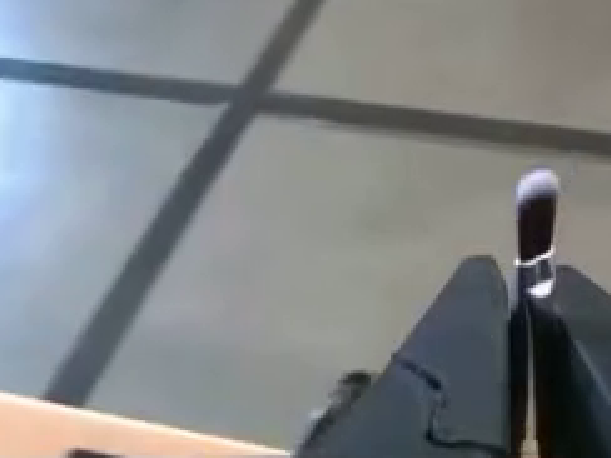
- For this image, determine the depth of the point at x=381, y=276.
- Roughly 1.41 m.
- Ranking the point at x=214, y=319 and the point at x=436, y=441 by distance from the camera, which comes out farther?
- The point at x=214, y=319, it's more distant.
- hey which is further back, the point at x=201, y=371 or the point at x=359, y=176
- It's the point at x=359, y=176.
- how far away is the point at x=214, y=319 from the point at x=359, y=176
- Just about 0.39 m.
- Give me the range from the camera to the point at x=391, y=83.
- Its depth is about 1.75 m.
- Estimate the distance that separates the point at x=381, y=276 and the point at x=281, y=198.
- Roughly 0.27 m.
